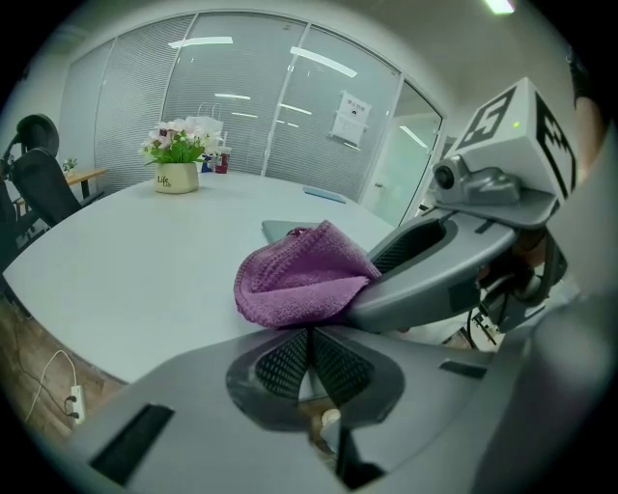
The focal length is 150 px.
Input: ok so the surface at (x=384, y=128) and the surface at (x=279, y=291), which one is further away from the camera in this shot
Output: surface at (x=384, y=128)
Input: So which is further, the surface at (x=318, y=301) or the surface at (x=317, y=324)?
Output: surface at (x=317, y=324)
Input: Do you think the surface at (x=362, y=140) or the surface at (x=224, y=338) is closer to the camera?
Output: surface at (x=224, y=338)
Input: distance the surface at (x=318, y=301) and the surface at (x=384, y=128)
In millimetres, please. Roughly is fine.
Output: 1978
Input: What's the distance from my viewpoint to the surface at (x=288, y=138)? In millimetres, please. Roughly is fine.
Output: 1150
